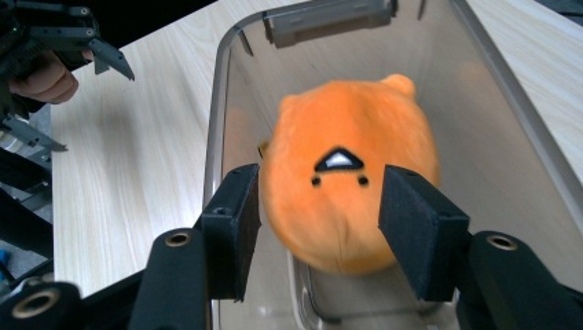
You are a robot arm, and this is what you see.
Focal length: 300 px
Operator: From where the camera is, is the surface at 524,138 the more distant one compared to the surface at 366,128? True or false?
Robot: false
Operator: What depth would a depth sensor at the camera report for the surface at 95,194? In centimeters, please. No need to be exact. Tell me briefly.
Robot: That's 34cm.
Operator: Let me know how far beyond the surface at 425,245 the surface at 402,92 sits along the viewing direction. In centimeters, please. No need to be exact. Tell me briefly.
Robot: By about 14cm.
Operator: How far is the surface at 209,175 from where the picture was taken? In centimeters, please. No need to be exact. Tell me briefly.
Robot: Roughly 16cm from the viewpoint.
